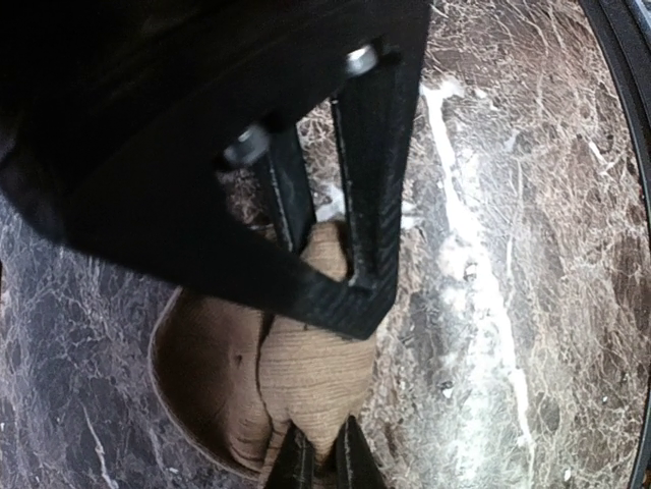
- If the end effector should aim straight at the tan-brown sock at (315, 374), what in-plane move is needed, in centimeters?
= left by 0.3, up by 2.4
